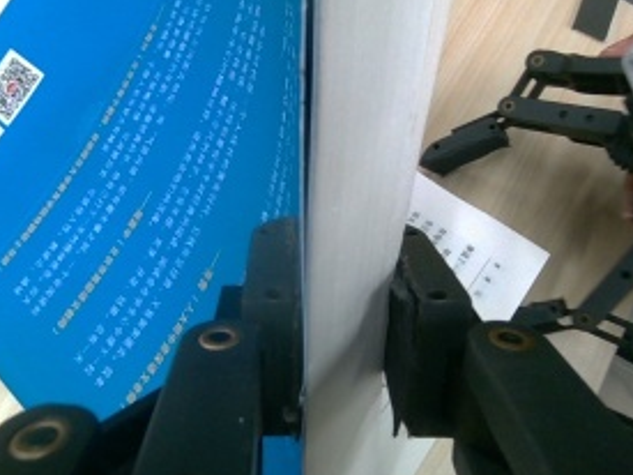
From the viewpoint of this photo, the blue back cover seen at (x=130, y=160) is 23.9 centimetres away.
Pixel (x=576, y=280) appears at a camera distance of 26.6 centimetres.
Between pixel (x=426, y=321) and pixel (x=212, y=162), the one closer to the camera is pixel (x=426, y=321).
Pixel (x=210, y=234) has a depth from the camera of 22.7 centimetres.
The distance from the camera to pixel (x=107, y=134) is 24.3 centimetres.
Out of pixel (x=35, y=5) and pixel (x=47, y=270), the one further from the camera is pixel (x=35, y=5).
